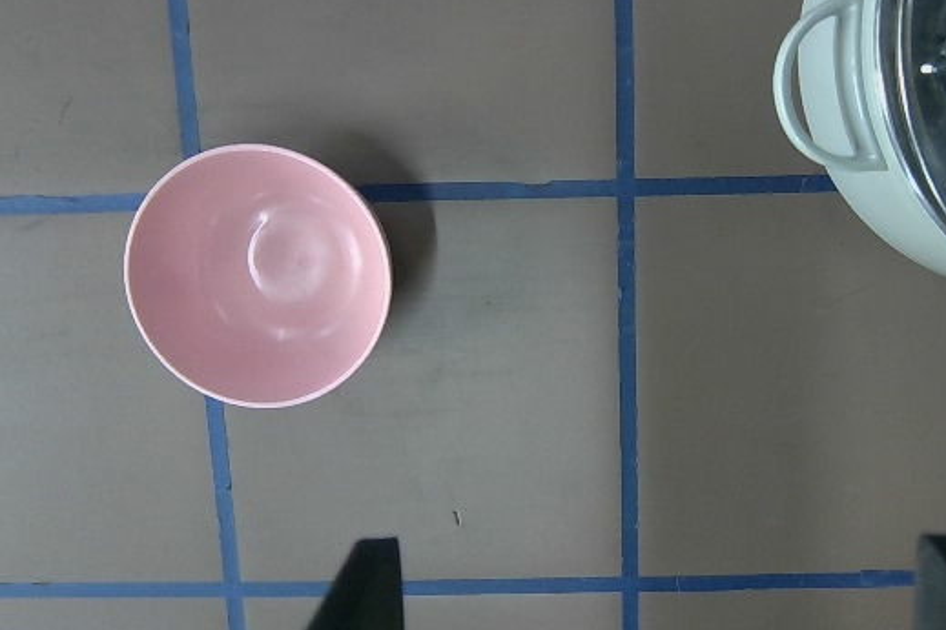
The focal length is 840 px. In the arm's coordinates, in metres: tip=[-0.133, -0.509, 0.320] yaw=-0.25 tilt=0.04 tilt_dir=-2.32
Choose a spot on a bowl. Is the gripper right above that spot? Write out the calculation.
Bowl: pixel (257, 255)
Where the gripper would land: (621, 275)
Error right in the picture ≈ -0.202 m
Error up in the picture ≈ 0.015 m
Picture right, in the arm's axes = (cos(yaw), sin(yaw)) = (cos(-0.25), sin(-0.25)) = (0.969, -0.247)
Picture up, in the arm's axes = (-sin(yaw), cos(yaw)) = (0.247, 0.969)
Move = error right × picture right + error up × picture up = -0.202 × (0.969, -0.247) + 0.015 × (0.247, 0.969) = (-0.192, 0.064) m
Goal = tip + move = (-0.133, -0.509) + (-0.192, 0.064) = (-0.325, -0.445) m
Distance to move = √((-0.192)² + 0.064²) = 0.202 m
Lined up (within 0.02 m)? 0.202 ≥ 0.02, so no
